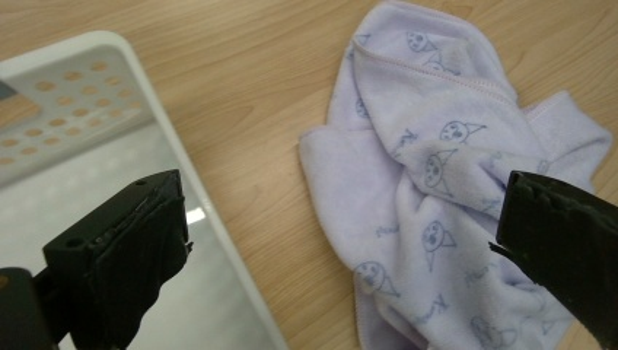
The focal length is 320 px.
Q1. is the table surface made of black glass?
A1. no, it's light wood-grain

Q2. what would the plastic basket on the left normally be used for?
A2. it's normally used for holding or carrying things, like laundry or household items.

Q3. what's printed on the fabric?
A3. it has little blue cartoon faces with pointy ears and some bits of writing.

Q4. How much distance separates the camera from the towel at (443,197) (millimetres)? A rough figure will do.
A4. 194 millimetres

